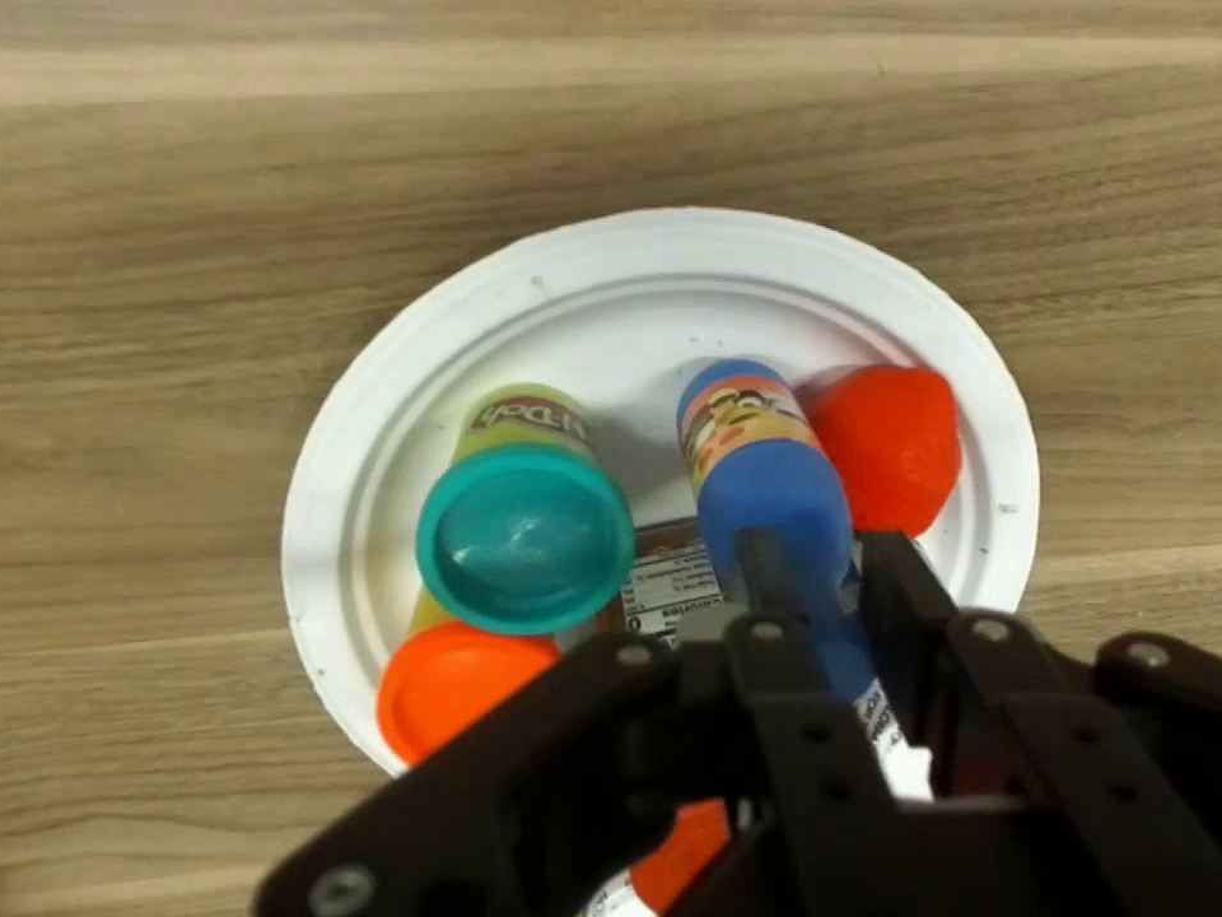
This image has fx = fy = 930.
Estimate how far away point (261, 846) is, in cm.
33.1
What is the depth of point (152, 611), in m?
0.28
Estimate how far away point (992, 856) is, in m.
0.09
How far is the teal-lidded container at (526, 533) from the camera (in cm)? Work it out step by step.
Actual size ~ 4.9 cm
Edges: (444, 473), (630, 564)
Apparent size = sqrt((630 - 444)**2 + (564 - 473)**2) = 207 px
Distance = focal length * actual size / apparent size = 930 * 4.9 / 207 = 22.0 cm
